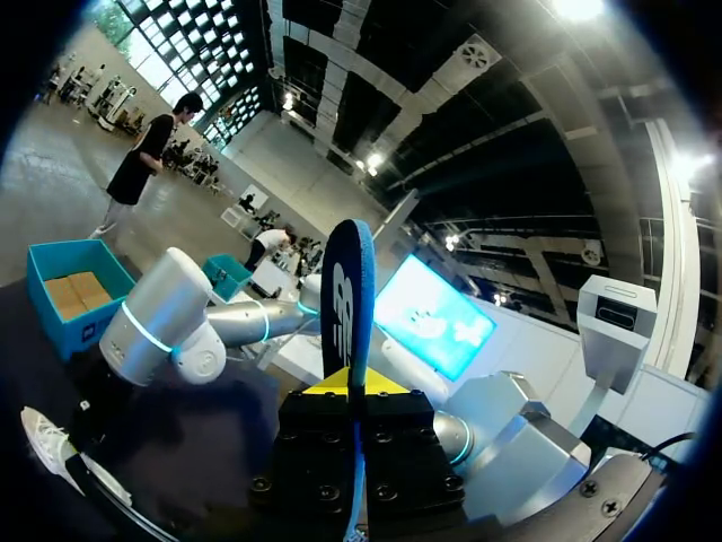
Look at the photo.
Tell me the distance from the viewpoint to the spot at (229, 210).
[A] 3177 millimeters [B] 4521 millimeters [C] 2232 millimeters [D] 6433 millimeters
[D] 6433 millimeters
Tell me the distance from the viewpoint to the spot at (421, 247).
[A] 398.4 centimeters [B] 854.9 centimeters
[B] 854.9 centimeters
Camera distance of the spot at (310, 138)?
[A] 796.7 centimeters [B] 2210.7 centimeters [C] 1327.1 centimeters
[A] 796.7 centimeters
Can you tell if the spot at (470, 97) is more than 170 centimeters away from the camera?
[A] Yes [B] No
[A] Yes
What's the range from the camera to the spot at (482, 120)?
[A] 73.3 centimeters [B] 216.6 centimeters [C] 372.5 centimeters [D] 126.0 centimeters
[C] 372.5 centimeters
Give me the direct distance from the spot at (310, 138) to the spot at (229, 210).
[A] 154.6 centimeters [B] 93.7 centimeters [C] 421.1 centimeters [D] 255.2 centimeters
[C] 421.1 centimeters
